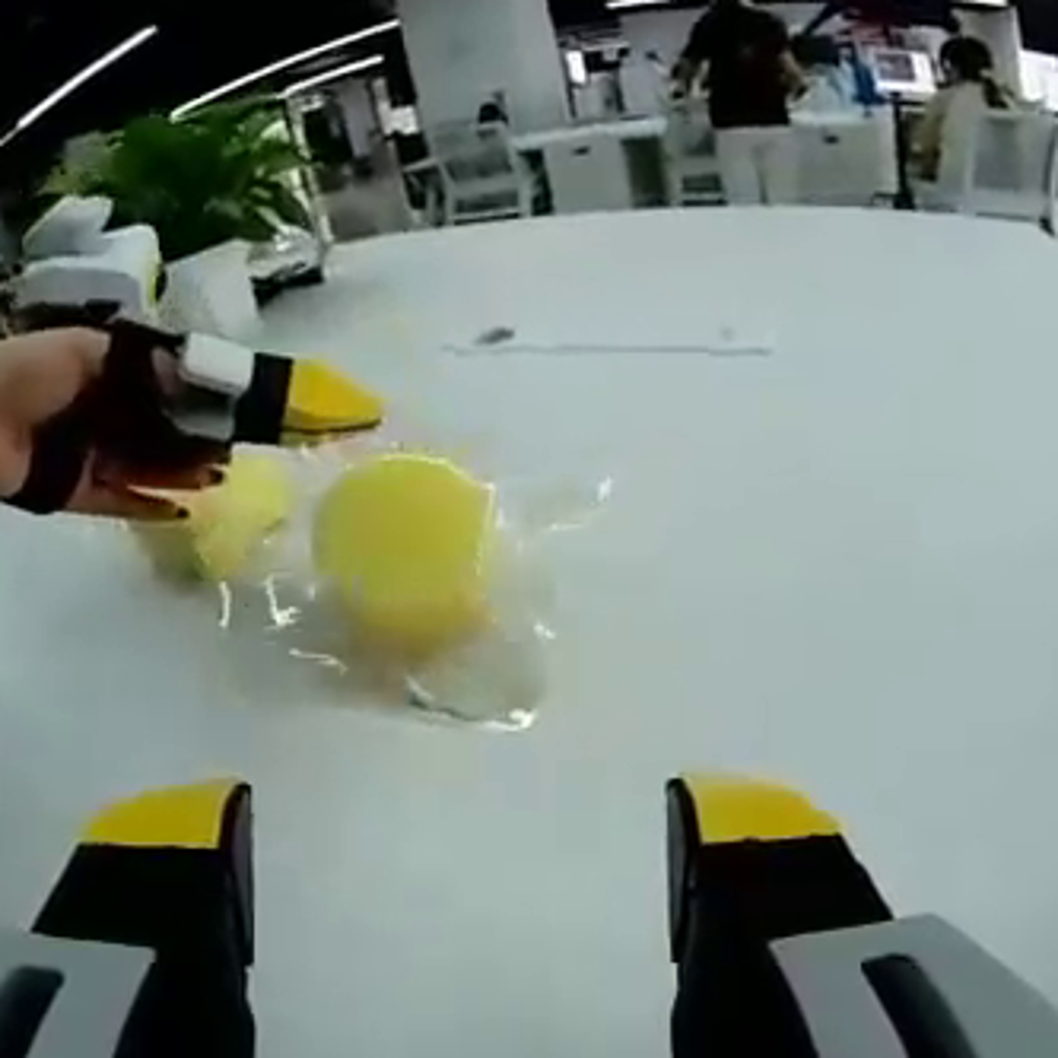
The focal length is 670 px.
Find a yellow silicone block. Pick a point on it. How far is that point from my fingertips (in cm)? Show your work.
Where the fingertips would meet: at (514, 768), depth ≈ 12.8 cm
Yellow silicone block: at (401, 535), depth ≈ 29.2 cm
Ahead = object depth − fingertip depth = 29.2 − 12.8 = 16.4 cm
Right of the fingertips ≈ -3.6 cm
Down from the fingertips ≈ -3.7 cm
Distance = √(ahead² + right² + down²) = √(16.4² + (-3.6)² + (-3.7)²) = 17.2 cm
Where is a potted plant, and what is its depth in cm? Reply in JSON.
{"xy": [204, 179], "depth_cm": 72.6}
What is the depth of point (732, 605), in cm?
27.1
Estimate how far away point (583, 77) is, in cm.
504.9
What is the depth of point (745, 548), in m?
0.299
